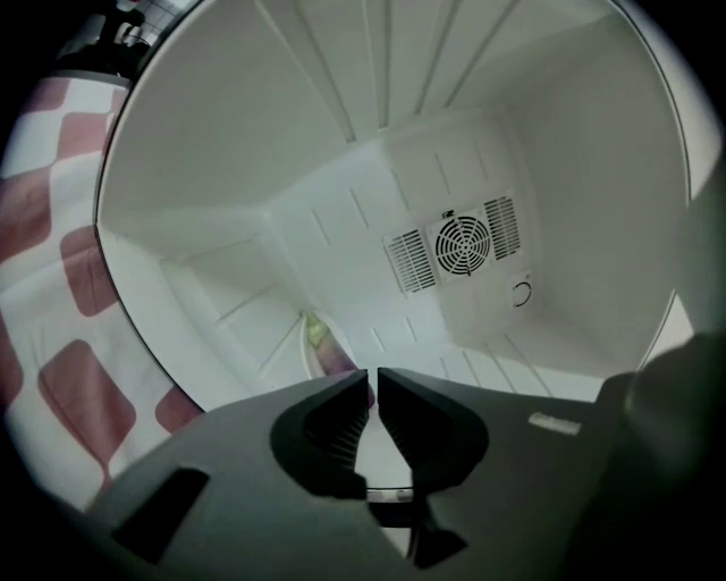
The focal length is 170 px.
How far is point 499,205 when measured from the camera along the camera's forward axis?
7.98 inches

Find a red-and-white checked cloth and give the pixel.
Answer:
(68, 387)

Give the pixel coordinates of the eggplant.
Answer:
(327, 348)

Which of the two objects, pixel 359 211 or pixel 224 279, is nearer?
pixel 224 279

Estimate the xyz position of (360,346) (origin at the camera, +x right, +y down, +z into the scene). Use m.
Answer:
(-0.011, 0.112, 0.320)

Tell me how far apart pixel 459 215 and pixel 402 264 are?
112 mm

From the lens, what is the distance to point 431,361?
0.302 metres

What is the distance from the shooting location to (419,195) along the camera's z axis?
21.2 centimetres

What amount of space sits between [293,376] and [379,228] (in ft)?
0.760

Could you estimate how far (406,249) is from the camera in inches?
9.60

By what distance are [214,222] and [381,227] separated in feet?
0.698

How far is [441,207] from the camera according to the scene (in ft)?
0.706

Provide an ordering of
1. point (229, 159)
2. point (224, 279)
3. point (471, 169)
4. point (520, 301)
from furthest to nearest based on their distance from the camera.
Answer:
1. point (520, 301)
2. point (471, 169)
3. point (224, 279)
4. point (229, 159)

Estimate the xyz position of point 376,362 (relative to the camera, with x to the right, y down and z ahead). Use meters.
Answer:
(0.020, 0.150, 0.332)

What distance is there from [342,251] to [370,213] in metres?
0.069

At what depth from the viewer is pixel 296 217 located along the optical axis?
23.4 centimetres

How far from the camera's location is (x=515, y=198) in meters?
0.193

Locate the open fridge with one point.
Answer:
[567, 171]

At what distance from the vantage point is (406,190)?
0.692ft
